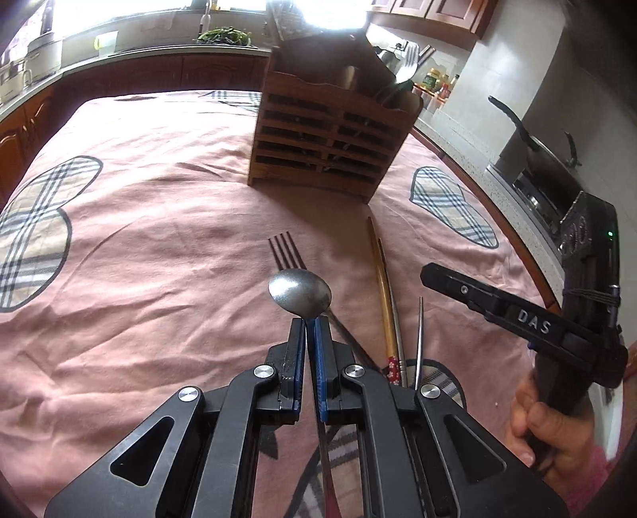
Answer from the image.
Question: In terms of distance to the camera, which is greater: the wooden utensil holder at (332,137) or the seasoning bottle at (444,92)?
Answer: the seasoning bottle

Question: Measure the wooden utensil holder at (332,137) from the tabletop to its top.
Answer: 11.5 cm

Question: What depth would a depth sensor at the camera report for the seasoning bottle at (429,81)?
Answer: 94.0 cm

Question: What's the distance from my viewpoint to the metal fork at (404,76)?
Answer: 19.6 cm

